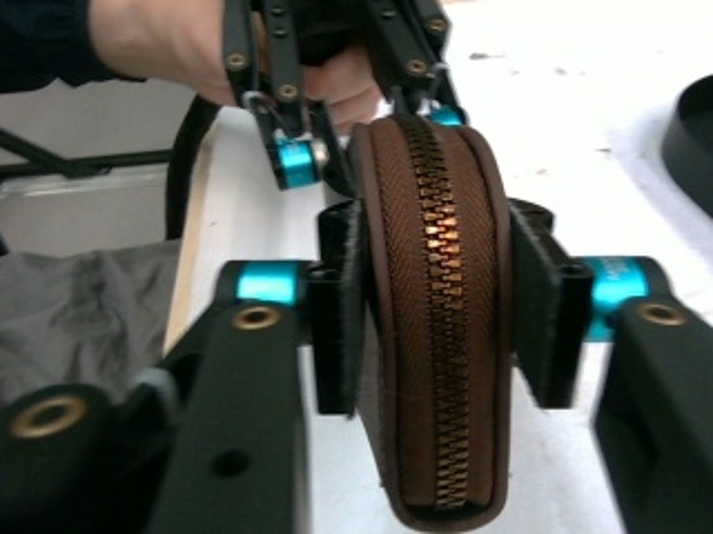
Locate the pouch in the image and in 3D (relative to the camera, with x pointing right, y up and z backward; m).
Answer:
(433, 443), at (0.017, -0.038, -0.102)

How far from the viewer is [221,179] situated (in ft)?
1.045

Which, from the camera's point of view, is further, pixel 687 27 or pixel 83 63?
pixel 687 27

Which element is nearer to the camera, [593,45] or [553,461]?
[553,461]

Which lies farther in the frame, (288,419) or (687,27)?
(687,27)

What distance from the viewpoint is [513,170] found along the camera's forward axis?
0.297m

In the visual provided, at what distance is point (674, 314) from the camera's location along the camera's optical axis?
7.1cm

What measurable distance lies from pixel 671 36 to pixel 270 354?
51.4 cm

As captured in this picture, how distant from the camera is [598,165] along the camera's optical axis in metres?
0.293

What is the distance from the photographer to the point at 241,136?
13.91 inches

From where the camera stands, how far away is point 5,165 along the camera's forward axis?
136.1cm

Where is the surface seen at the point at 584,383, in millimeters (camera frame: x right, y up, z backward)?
(94, -48, -191)

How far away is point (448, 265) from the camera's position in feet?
0.308

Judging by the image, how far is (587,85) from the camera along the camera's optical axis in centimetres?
36.8

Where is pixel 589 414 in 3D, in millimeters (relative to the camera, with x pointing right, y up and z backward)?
(91, -58, -182)

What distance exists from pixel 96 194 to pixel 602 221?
51.97 inches

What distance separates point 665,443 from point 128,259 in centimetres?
39.1

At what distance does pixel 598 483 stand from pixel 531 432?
28 mm
